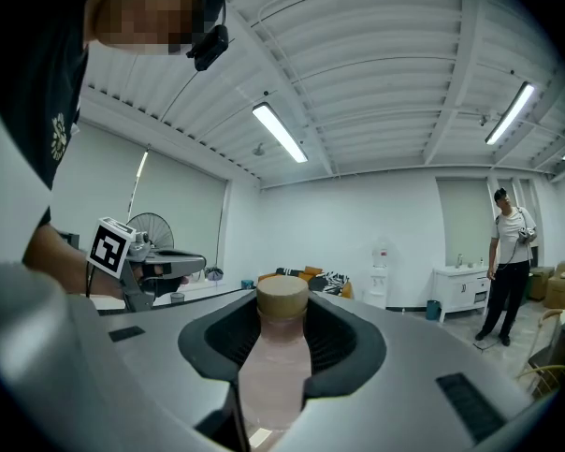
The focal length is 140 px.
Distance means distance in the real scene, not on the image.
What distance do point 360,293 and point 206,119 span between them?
158.68 inches

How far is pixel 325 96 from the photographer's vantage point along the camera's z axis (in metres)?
1.326

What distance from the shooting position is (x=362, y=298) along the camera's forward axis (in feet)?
7.779

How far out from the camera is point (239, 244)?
3.262 m

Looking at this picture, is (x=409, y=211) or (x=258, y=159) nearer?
(x=409, y=211)

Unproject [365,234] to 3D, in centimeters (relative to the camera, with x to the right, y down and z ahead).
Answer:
(161.4, 16.8, 253.3)

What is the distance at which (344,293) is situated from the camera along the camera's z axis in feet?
6.811

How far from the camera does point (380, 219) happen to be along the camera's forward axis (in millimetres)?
2420

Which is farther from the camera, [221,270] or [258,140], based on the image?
[221,270]

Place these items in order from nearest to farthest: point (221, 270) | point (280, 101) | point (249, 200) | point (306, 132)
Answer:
point (280, 101)
point (306, 132)
point (221, 270)
point (249, 200)

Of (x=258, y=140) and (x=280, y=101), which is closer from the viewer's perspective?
(x=280, y=101)

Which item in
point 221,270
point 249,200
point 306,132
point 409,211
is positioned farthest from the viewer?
point 249,200

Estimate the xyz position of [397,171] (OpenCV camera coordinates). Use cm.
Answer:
(234.8, -110.6, 232.8)

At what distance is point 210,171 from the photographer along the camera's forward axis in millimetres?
2825

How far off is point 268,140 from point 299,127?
24.92 inches

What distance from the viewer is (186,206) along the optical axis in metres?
2.441

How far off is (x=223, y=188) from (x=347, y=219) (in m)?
2.874

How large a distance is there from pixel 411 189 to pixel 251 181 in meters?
3.656

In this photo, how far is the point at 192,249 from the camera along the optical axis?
2.537 metres

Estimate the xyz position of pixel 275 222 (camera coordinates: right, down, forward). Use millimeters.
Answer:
(-180, -96, 3615)

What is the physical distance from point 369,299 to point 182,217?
3.666 metres

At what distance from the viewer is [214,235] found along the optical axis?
9.829 ft

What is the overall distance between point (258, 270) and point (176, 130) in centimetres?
357.9
